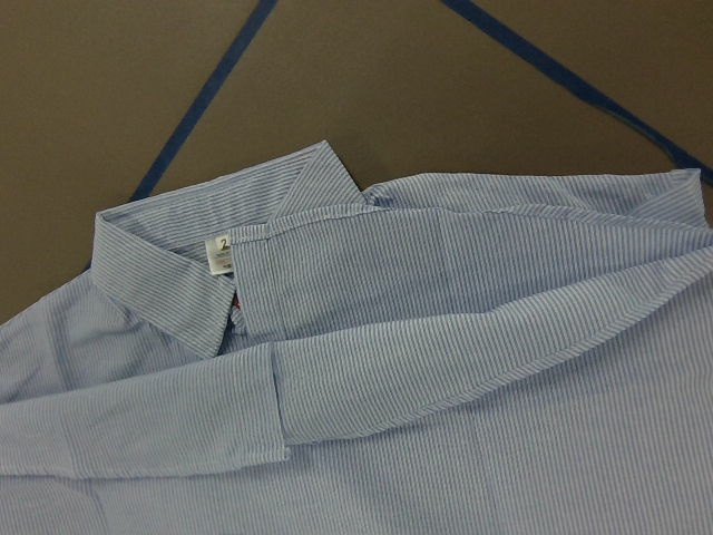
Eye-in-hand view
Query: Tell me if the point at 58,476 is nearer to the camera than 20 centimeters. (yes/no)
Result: No
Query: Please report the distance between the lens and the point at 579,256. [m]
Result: About 0.283 meters
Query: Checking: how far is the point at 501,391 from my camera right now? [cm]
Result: About 28.7 centimeters
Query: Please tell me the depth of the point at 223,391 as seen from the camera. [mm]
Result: About 305 millimeters
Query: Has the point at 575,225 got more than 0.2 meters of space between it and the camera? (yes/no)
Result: Yes
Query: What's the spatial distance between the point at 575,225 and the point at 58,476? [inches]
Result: About 14.6 inches
